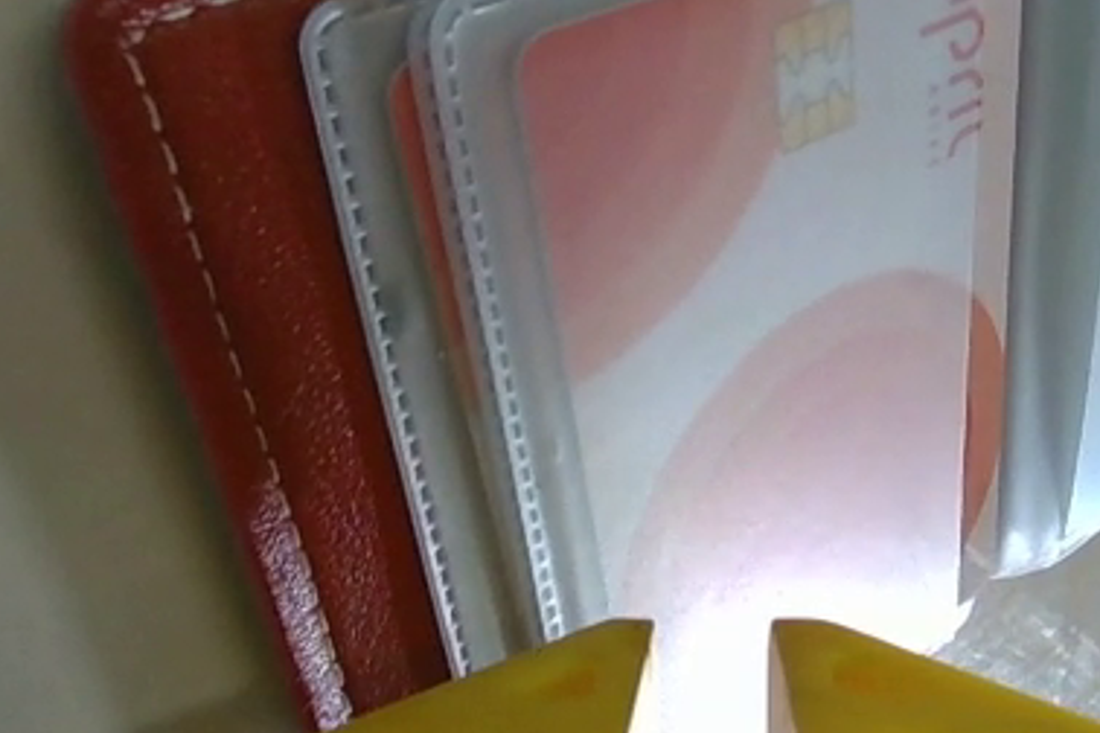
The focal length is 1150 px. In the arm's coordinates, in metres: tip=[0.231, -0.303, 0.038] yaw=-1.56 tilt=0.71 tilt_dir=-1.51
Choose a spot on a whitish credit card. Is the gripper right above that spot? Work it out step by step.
Whitish credit card: at (781, 280)
Going straight down, the gripper lands at: (630, 608)
Error right in the image ≈ 0.017 m
Error up in the image ≈ 0.027 m
Image right, in the arm's axes = (cos(yaw), sin(yaw)) = (cos(-1.56), sin(-1.56)) = (0.011, -1.000)
Image up, in the arm's axes = (-sin(yaw), cos(yaw)) = (1.000, 0.011)
Move = error right × image right + error up × image up = 0.017 × (0.011, -1.000) + 0.027 × (1.000, 0.011) = (0.027, -0.017) m
New position = tip + move = (0.231, -0.303) + (0.027, -0.017) = (0.258, -0.320) m
Distance to move = √(0.027² + (-0.017)²) = 0.032 m
Lined up (within 0.02 m)? 0.032 ≥ 0.02, so no
